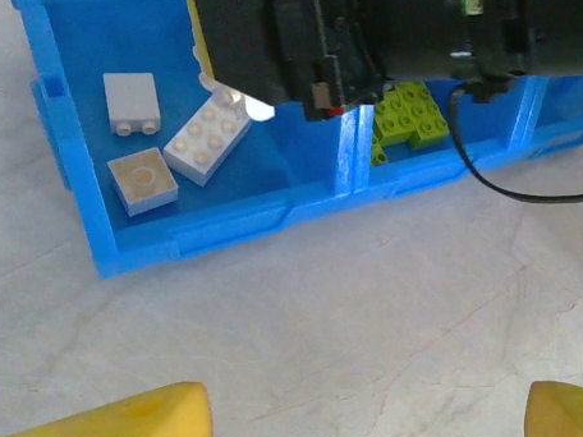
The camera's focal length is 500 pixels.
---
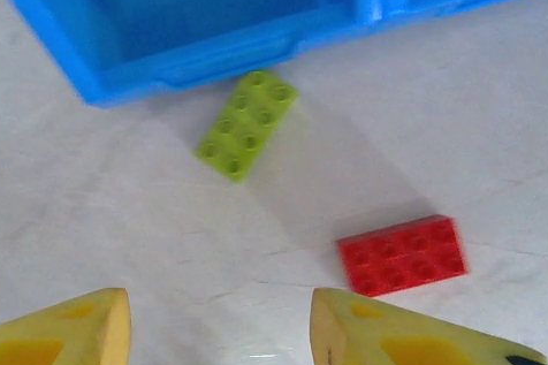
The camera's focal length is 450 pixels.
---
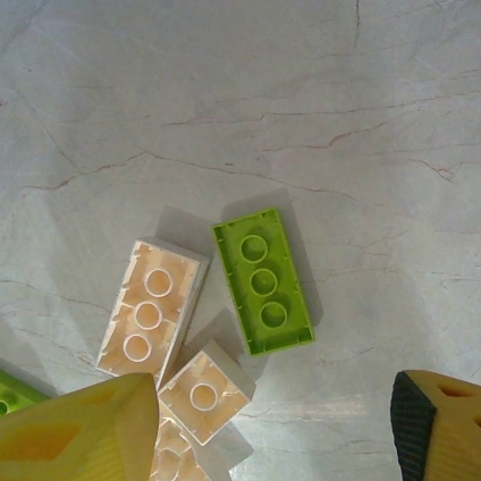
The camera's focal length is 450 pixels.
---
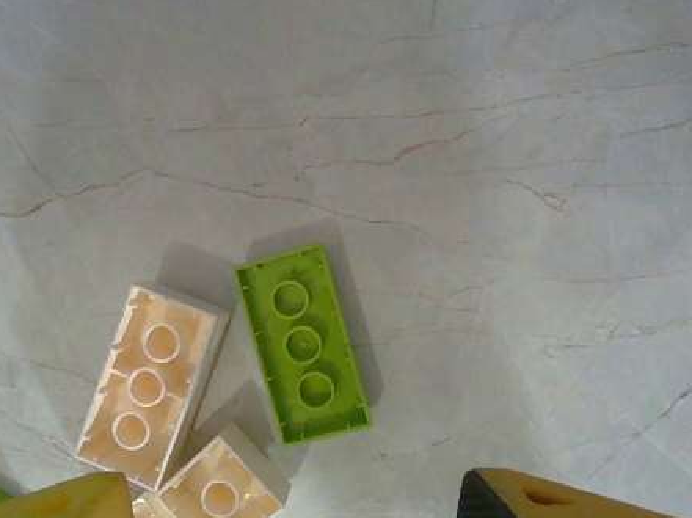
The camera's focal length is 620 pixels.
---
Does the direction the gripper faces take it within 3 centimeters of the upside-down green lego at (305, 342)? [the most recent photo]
No

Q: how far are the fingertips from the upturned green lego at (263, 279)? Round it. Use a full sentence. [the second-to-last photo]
The straight-line distance between the gripper tips and the upturned green lego at (263, 279) is 12 centimeters.

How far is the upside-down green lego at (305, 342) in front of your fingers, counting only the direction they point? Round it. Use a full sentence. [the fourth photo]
In the gripper's forward direction, the gap from the tips to the upside-down green lego at (305, 342) measures 11 centimeters.

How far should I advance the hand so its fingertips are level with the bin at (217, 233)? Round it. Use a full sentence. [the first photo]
Ignoring sideways offset, the bin at (217, 233) is ahead of the fingertips along the gripper's pointing direction by 20 centimeters.

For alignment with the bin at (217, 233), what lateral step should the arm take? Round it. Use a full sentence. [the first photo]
The horizontal offset in the image from the tool tip to the bin at (217, 233) is 9 centimeters to the left.

